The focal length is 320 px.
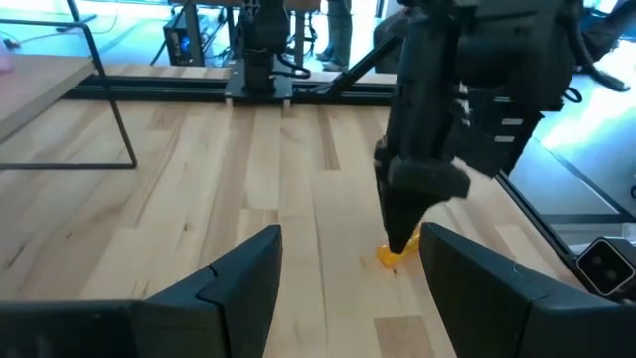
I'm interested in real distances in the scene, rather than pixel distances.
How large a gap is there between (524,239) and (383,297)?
0.206 metres

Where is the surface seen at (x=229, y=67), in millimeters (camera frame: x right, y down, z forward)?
(-212, -264, 739)

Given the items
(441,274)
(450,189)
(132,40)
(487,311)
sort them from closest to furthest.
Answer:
(487,311)
(441,274)
(450,189)
(132,40)

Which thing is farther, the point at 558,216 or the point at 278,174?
the point at 558,216

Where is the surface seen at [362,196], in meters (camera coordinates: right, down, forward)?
(0.054, 0.019, 0.429)

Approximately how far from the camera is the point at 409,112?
282mm

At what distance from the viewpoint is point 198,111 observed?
0.581 m

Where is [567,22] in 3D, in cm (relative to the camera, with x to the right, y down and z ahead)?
(16.7, -10.8, 21.5)

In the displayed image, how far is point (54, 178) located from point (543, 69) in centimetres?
53.8

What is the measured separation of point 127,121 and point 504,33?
55.2 centimetres

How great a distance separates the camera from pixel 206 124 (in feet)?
1.794

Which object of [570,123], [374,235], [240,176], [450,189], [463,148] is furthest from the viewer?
[570,123]

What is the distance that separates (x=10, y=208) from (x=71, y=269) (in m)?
0.138

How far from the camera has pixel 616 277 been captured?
30.3cm

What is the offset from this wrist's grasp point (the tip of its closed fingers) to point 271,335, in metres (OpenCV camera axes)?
(-0.053, 0.113, 0.165)

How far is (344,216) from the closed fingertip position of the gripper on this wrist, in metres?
0.288

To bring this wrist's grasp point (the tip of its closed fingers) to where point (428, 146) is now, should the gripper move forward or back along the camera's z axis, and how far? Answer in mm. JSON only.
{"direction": "forward", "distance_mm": 175}

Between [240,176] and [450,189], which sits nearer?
[450,189]

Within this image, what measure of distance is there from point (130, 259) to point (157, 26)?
3982 millimetres

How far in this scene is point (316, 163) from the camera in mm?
479

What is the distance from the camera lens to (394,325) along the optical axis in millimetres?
290

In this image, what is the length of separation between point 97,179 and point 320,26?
3109 millimetres

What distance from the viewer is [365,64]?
1.997 feet

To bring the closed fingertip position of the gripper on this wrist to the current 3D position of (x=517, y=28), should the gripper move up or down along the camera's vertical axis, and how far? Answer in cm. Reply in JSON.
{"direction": "up", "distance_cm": 12.4}

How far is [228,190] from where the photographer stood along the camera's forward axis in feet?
1.371

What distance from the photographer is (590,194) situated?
1985 millimetres

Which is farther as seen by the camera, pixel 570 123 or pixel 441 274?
pixel 570 123
